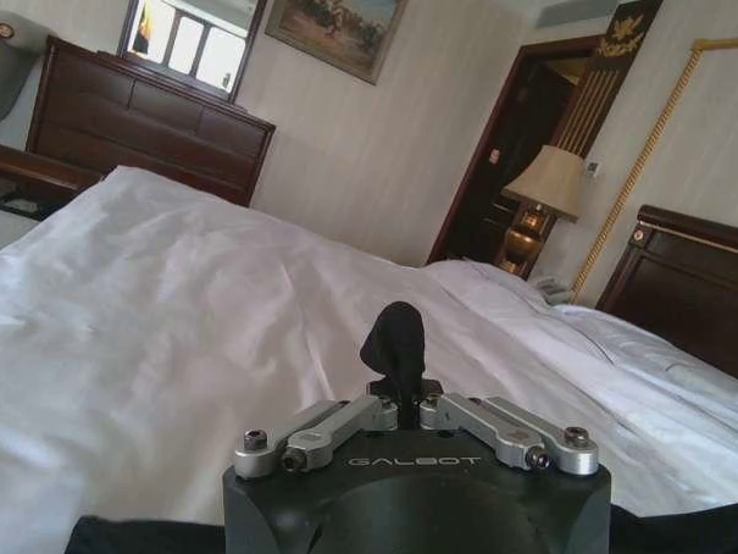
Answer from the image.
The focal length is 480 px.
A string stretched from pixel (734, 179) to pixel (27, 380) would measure 2.4m.
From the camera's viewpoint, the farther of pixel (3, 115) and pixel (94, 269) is pixel (3, 115).
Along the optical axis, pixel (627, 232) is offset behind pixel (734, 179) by 0.4m.
